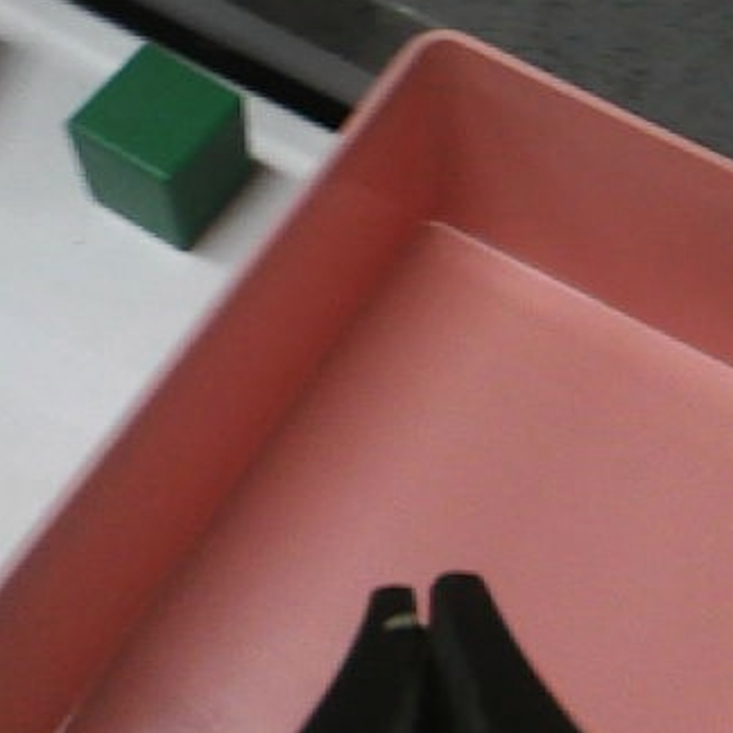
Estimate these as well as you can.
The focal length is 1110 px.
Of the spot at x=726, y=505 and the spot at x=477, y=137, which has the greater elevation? spot at x=477, y=137
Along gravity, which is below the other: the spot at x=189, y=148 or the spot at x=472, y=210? spot at x=472, y=210
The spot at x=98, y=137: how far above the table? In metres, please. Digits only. 0.050
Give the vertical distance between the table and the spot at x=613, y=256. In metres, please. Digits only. 0.039
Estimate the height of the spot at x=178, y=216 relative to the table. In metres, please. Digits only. 0.025
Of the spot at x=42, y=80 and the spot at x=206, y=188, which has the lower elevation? spot at x=42, y=80
